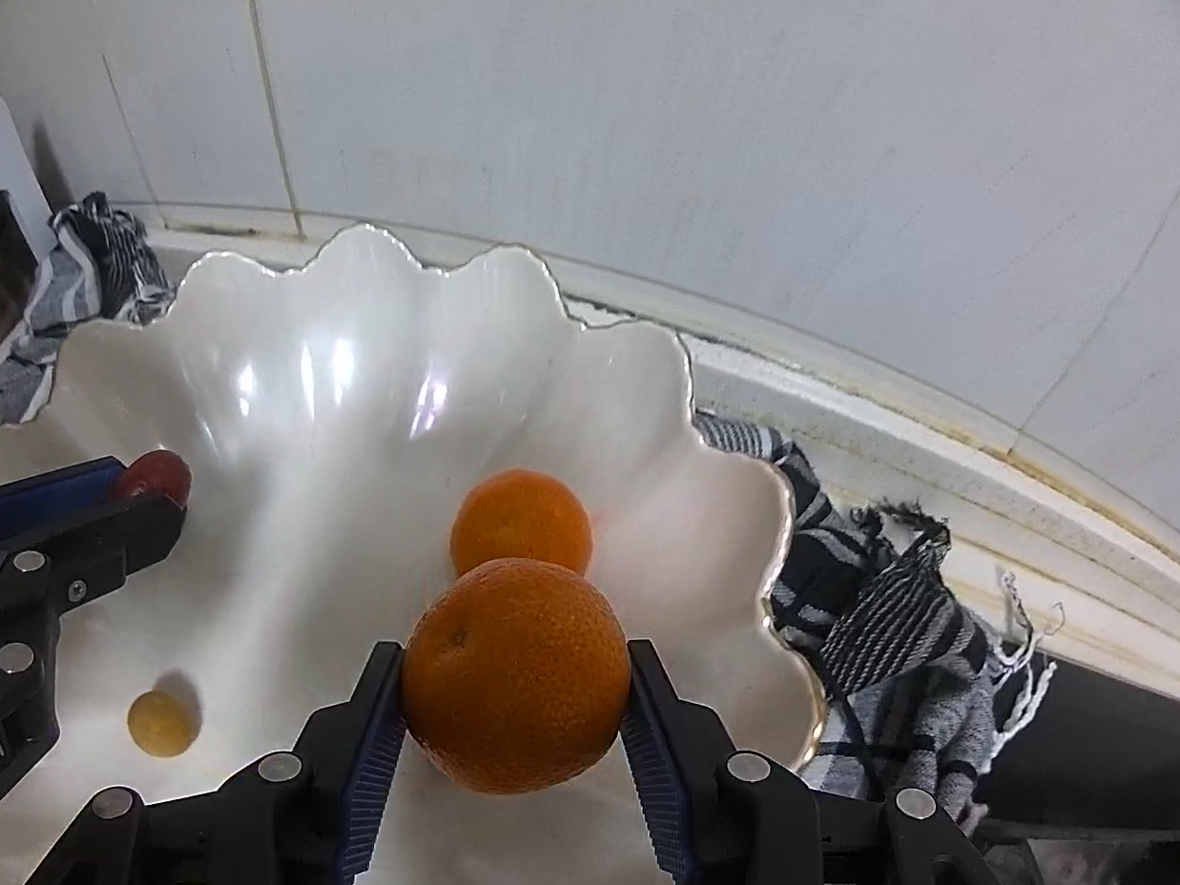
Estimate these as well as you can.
If a grasp were aimed at the exact centre of this view, on which side of the gripper would the white bowl at (337,402) be, left or right?
Left
If the white bowl at (337,402) must end up exactly halfway across the photo, which way does it travel, right or left?
Right
